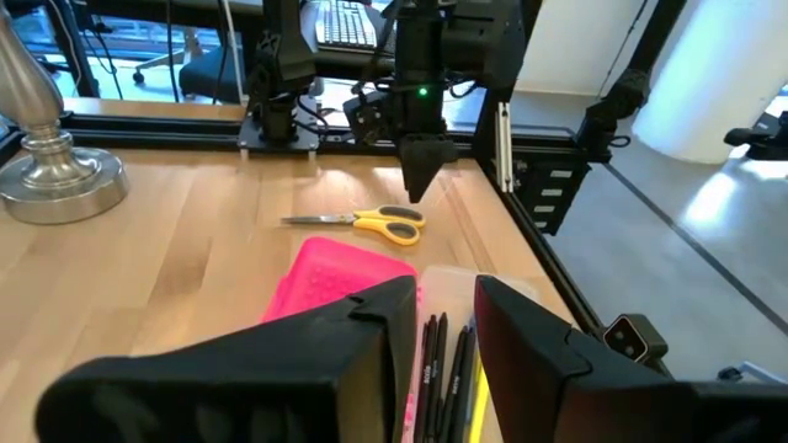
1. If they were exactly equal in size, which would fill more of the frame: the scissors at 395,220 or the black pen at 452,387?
the black pen
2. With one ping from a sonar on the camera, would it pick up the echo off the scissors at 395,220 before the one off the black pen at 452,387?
no
